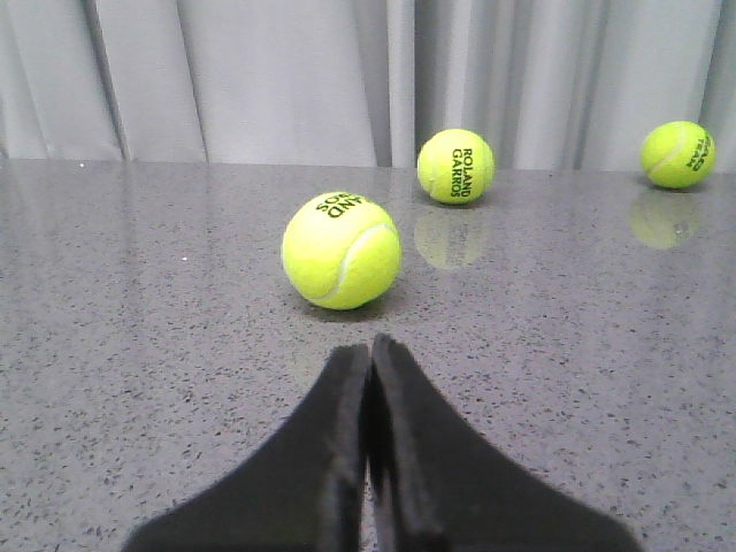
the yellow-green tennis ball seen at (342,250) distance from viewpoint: 299 millimetres.
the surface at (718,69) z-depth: 599 millimetres.
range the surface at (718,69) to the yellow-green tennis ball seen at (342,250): 522 millimetres.
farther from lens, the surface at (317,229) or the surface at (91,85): The surface at (91,85).
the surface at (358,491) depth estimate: 80 millimetres.
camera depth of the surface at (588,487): 210 millimetres.
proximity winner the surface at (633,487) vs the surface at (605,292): The surface at (633,487).
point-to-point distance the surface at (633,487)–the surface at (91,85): 660 millimetres.
